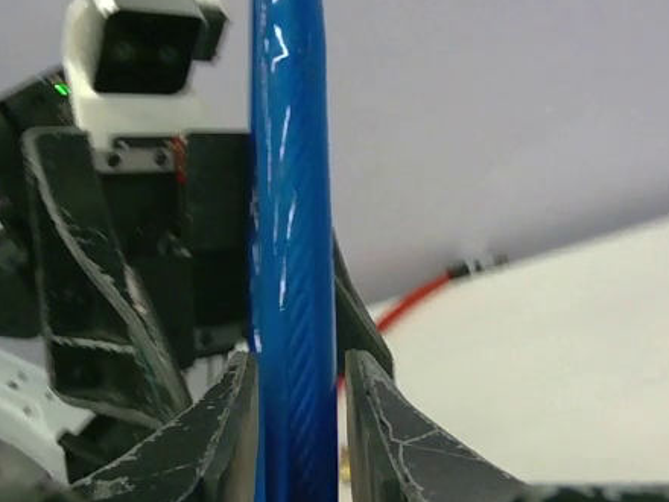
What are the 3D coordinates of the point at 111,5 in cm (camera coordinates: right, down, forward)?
(-8.1, -8.9, 24.1)

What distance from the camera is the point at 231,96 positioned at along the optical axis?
0.69 metres

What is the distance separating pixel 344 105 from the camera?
0.72 m

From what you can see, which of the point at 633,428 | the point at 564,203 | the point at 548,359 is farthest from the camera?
the point at 564,203

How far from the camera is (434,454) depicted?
3.41 inches

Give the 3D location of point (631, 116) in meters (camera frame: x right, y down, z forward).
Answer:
(0.339, -0.153, 0.771)

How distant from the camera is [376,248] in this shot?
2.615 ft

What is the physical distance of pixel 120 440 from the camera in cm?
44.2

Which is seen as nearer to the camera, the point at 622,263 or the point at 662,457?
the point at 662,457

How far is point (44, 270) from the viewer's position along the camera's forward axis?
0.23 m

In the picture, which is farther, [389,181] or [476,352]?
[389,181]

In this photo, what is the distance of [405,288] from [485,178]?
163mm

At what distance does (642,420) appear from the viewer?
1.749ft

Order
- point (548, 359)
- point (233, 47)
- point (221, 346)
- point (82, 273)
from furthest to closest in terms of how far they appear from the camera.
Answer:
point (233, 47), point (548, 359), point (221, 346), point (82, 273)

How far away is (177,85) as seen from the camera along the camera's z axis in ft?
0.94

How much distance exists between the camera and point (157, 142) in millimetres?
278

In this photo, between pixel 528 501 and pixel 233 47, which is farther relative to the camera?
pixel 233 47

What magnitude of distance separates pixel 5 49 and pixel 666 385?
2.257 feet

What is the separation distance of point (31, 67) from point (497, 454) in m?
0.57

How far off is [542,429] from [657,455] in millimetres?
88

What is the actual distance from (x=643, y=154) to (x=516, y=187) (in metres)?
0.16

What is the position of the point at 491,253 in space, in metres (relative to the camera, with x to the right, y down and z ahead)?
(0.194, 0.004, 0.821)

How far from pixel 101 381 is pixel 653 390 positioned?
48.7 cm
